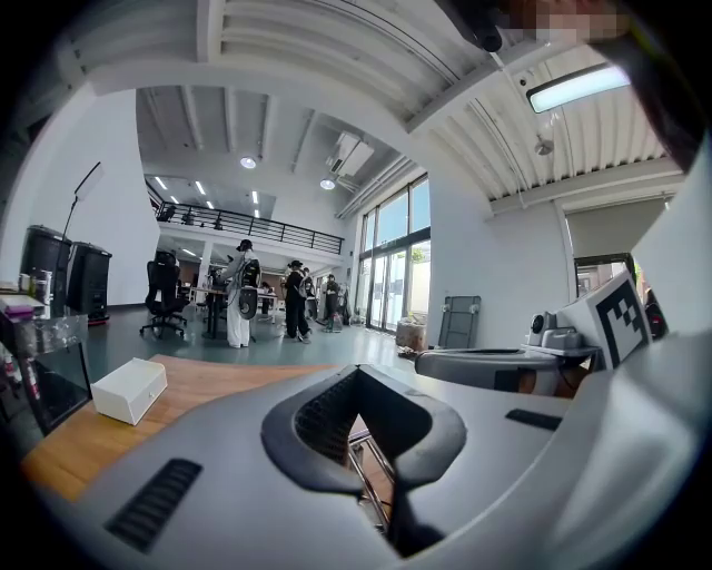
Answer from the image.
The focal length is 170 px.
(1) Which is farther out, the point at 494,286 or the point at 382,219?
Solution: The point at 382,219.
(2) I need to know: is the point at 251,235 over 7 meters from the camera? Reply YES or NO.
Solution: NO.
(3) how far away is the point at 334,136 from the point at 348,153
Solution: 0.95 meters.
(4) The point at 334,136 — depth?
Solution: 4.27 meters.
(5) the camera and the point at 272,352 more than 1.4 meters apart? Reply YES or NO.
Solution: YES.
(6) ok so the point at 348,153 and the point at 446,145, which one is further away from the camera in this shot
Solution: The point at 348,153.
